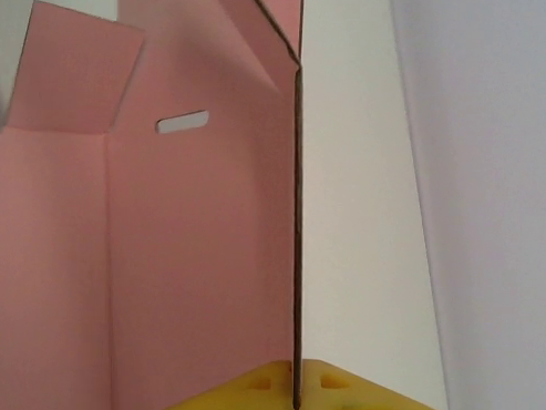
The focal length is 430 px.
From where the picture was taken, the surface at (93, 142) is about 18.3 cm away.
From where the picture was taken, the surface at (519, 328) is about 44.0 cm away.
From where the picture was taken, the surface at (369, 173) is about 38.4 cm away.
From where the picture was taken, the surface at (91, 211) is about 17.4 cm away.
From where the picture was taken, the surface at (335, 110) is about 35.2 cm away.
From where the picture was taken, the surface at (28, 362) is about 15.4 cm away.
